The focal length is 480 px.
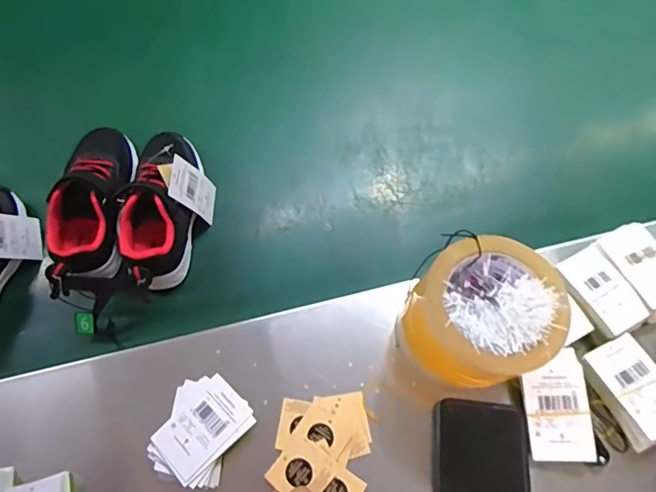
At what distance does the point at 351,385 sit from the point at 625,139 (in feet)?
1.676

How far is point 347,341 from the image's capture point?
469 mm

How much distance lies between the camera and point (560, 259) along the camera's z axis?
0.484 metres

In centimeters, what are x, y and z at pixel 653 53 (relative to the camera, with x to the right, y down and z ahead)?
(42.2, -25.1, 66.4)

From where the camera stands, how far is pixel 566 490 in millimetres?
426

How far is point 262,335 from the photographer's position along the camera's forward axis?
46.9cm

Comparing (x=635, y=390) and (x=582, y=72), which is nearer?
(x=635, y=390)

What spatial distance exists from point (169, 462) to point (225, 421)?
0.057 meters

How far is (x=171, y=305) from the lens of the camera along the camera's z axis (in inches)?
19.67

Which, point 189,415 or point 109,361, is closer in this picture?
point 189,415

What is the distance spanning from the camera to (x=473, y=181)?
1.892 feet

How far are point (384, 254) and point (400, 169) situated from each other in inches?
4.06

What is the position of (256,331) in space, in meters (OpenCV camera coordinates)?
(-0.071, 0.085, 0.471)

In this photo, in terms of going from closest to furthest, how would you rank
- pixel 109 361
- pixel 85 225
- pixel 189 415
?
pixel 189 415 → pixel 109 361 → pixel 85 225

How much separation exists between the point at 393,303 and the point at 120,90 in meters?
0.471

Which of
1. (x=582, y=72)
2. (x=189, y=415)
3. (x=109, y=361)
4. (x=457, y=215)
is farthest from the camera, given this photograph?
(x=582, y=72)

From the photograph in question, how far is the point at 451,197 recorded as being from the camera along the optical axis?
568mm

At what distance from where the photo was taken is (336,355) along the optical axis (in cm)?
46.3

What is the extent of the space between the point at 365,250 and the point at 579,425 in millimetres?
255

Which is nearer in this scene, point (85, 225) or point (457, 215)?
point (85, 225)

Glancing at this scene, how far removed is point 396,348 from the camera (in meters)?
0.472

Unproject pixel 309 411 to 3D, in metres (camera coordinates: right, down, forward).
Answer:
(-0.017, 0.151, 0.436)

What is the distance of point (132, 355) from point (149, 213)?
0.144m
